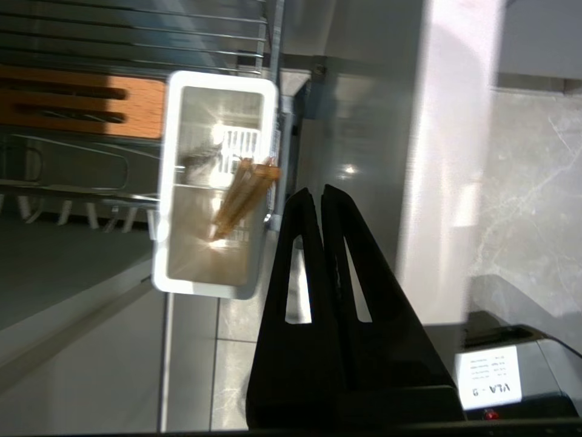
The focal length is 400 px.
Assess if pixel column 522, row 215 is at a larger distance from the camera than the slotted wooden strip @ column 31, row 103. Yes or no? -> Yes.
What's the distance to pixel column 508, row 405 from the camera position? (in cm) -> 65.7 centimetres.
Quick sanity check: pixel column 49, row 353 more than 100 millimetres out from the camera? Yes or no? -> Yes.
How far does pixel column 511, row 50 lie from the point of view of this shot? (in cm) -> 57.6 centimetres.
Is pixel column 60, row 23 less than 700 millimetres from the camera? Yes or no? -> Yes.
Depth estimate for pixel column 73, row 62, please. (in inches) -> 13.1 inches.
